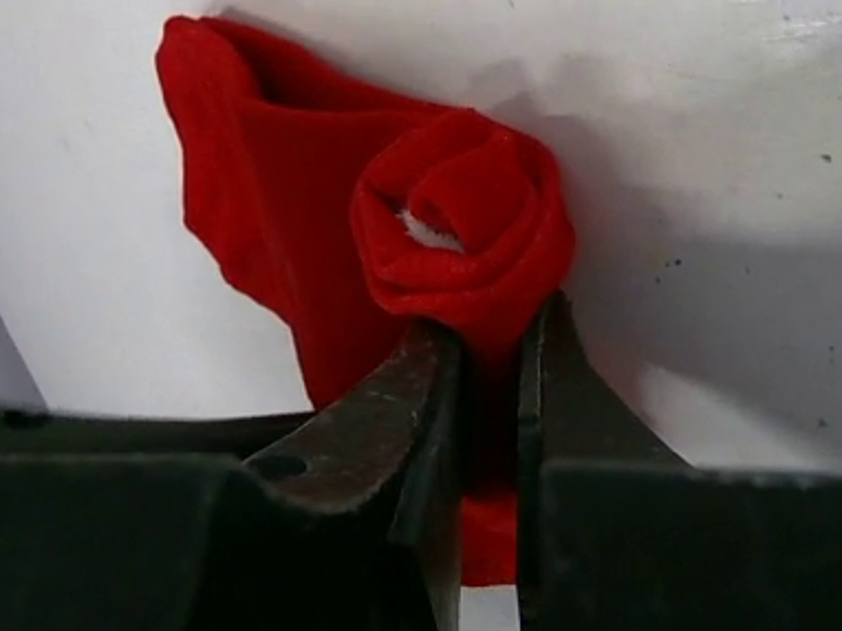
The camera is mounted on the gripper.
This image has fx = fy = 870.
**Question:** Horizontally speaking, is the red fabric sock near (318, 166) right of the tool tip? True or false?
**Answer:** False.

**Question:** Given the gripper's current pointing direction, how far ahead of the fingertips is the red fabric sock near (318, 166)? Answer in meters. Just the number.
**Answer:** 0.029

